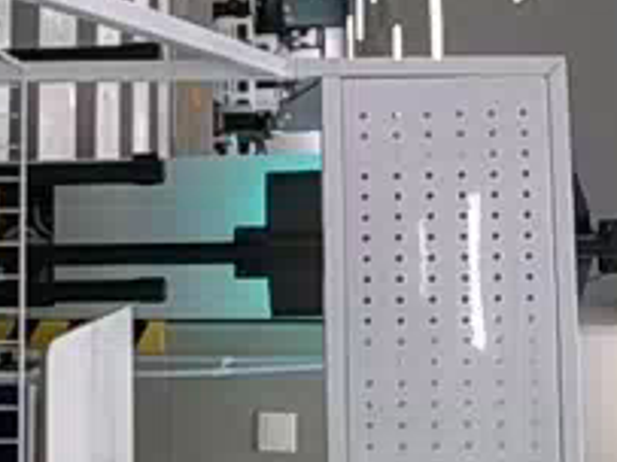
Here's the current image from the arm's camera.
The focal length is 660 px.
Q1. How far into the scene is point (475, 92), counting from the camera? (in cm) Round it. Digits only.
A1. 53

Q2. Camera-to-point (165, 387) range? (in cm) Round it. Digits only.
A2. 214

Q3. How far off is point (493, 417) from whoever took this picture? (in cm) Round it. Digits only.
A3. 53

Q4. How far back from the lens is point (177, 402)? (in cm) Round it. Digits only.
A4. 214

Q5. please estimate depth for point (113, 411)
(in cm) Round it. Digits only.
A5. 153

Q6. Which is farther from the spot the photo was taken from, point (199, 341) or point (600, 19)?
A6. point (600, 19)

